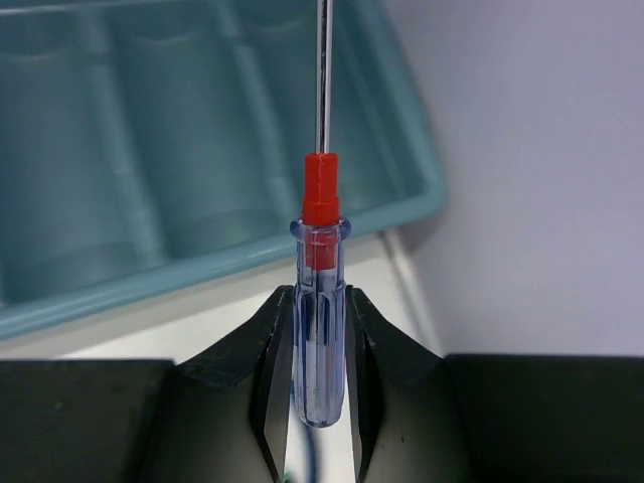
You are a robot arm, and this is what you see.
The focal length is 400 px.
Am I right that pixel (135, 247) is closer to the camera than the blue-handled screwdriver at (320, 302), or not? Answer in JSON. Answer: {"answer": false}
Can you tell me which is farther away, the teal tray at (201, 264) or pixel (370, 34)? Answer in JSON. Answer: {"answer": "pixel (370, 34)"}
What's the distance from my viewpoint to pixel (244, 346) in mm? No need to be exact. Answer in JSON. Answer: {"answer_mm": 88}
From this vantage point, how far off is pixel (439, 342) in mm? No need to be exact. Answer in JSON. Answer: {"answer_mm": 421}
Looking at this photo, what's the depth of pixel (100, 175) in mm? No need to be exact. Answer in JSON. Answer: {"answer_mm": 348}
how far away is pixel (442, 269) from the camera in this shot
Answer in mm. No need to be exact. Answer in JSON. Answer: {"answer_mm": 388}
The blue-handled screwdriver at (320, 302) from the teal tray at (201, 264), distance in mm? No need to be exact. Answer in JSON. Answer: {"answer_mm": 189}
How far apart, point to point, are pixel (100, 175) and pixel (135, 247) in mm? No need to be exact. Answer in JSON. Answer: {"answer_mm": 71}
